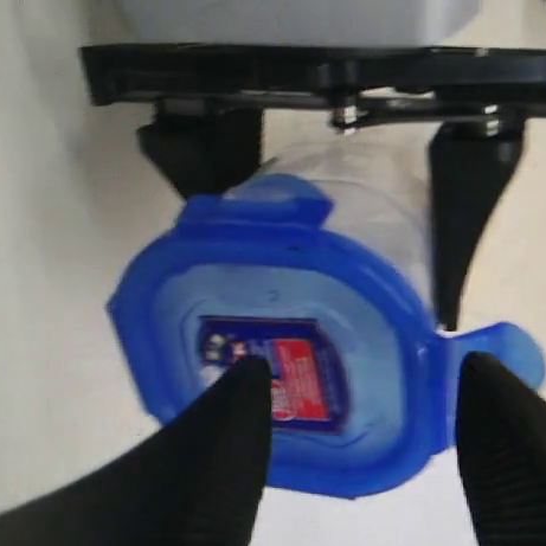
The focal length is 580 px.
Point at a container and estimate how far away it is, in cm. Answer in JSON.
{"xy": [299, 269], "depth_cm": 11.7}
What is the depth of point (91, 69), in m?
0.17
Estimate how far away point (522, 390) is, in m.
0.10
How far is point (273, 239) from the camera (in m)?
0.12
